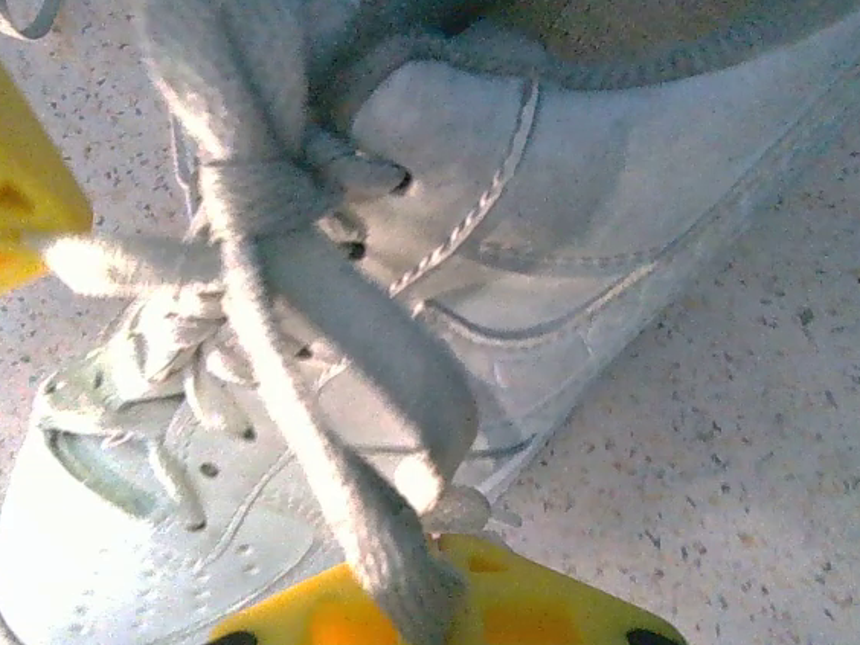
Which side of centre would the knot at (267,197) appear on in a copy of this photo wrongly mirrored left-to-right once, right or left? right
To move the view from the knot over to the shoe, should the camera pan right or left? right
